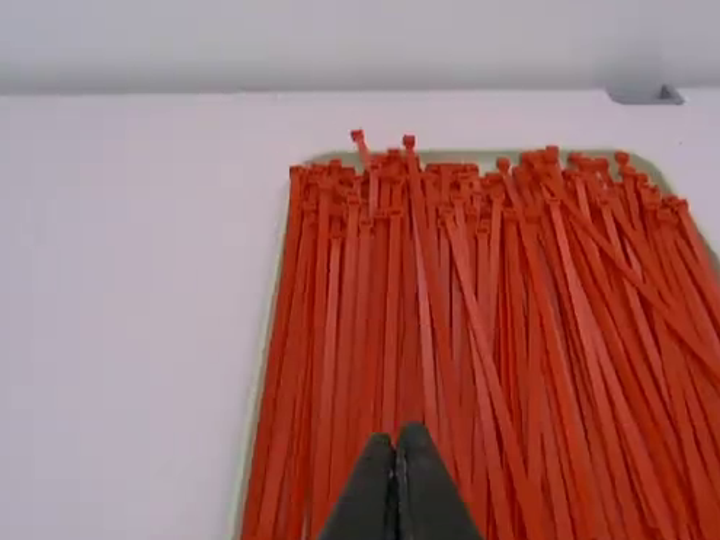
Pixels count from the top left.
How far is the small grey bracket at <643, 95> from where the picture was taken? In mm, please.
529

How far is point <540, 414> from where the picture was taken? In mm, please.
254

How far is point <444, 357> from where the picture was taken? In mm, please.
277

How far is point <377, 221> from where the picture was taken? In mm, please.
352

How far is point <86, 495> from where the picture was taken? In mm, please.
246

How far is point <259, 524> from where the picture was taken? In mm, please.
229

